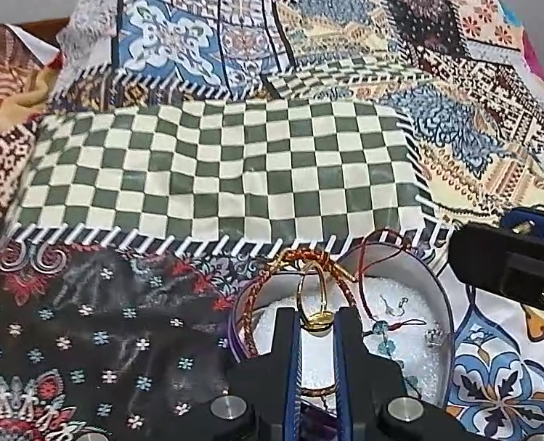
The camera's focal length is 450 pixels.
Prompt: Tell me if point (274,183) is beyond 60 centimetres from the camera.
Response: nope

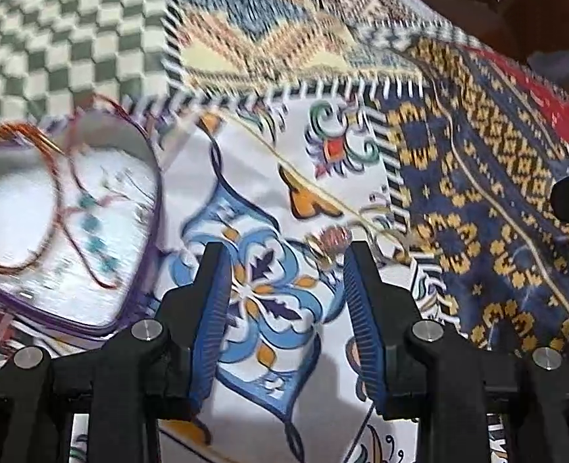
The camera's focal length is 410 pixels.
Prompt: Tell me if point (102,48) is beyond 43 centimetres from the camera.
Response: nope

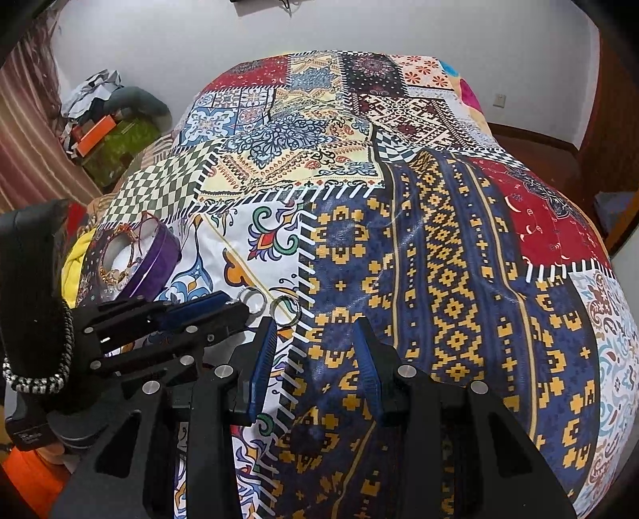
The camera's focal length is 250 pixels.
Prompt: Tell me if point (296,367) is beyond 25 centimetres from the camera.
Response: nope

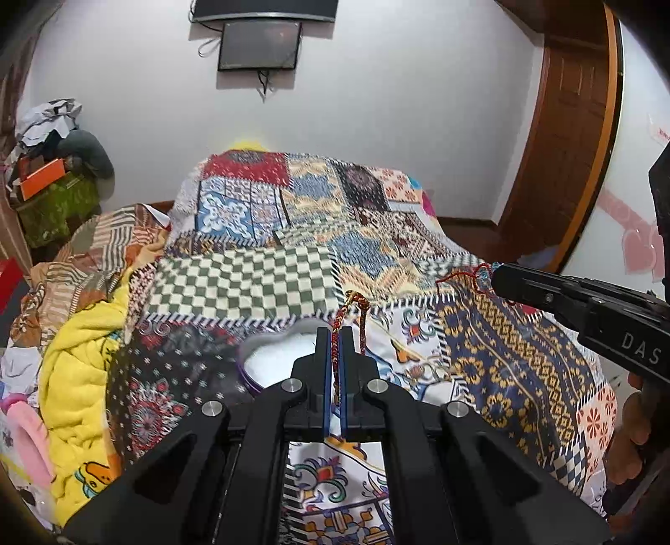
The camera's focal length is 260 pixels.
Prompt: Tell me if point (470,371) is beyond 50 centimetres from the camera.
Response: nope

